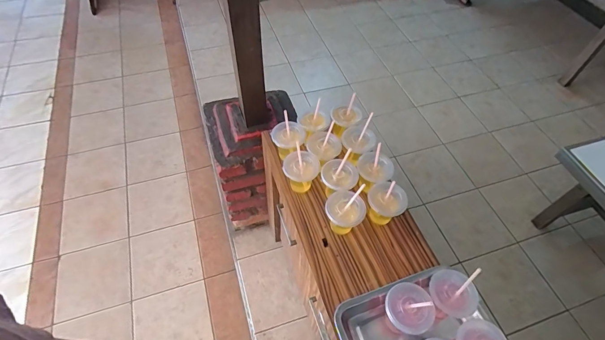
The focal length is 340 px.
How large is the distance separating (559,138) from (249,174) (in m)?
1.635

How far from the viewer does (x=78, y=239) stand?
1.501 meters

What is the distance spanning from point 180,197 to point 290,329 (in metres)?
0.829

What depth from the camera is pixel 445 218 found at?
5.023 ft

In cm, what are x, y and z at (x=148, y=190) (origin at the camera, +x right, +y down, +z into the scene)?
(-76.6, 10.3, 166.8)

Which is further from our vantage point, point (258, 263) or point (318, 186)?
point (258, 263)

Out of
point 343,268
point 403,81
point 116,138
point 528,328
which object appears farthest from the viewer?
point 403,81

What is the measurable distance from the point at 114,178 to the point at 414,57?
1.877 m

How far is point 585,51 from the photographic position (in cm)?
188.5

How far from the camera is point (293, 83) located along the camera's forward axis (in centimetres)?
196.5

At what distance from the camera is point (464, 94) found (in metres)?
1.983

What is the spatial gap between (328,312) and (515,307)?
0.998 m

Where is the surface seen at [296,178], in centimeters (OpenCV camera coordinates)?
(-1.5, 2.2, 83.7)

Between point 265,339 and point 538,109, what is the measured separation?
1.906 m

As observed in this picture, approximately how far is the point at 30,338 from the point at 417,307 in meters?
0.580

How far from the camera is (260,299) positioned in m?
1.313

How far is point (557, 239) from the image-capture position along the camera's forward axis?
148.6 cm

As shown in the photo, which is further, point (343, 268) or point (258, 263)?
point (258, 263)

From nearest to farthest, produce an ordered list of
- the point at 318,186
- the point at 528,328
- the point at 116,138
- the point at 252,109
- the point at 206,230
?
the point at 318,186, the point at 252,109, the point at 528,328, the point at 206,230, the point at 116,138

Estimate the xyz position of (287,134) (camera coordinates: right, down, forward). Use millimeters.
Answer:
(-42, -95, 907)

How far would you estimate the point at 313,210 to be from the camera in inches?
34.51

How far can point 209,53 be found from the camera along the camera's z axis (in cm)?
207.5
